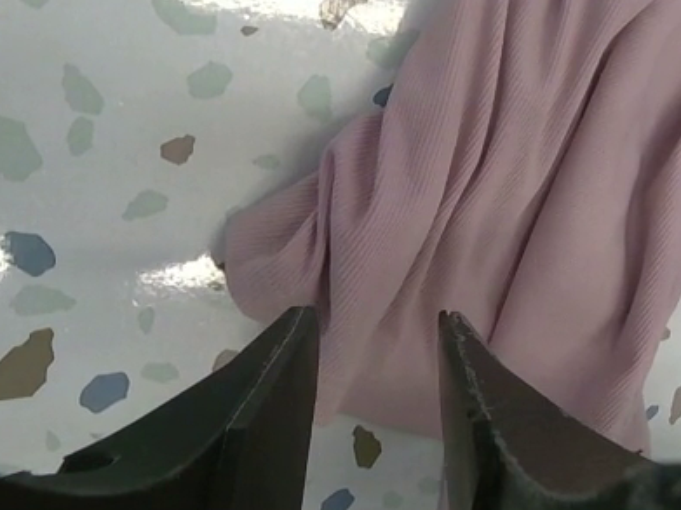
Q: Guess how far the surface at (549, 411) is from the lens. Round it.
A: about 4 inches
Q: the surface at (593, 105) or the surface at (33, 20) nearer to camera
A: the surface at (33, 20)
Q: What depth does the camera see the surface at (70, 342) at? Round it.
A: about 9 inches
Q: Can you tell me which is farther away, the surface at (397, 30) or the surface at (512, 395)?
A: the surface at (397, 30)
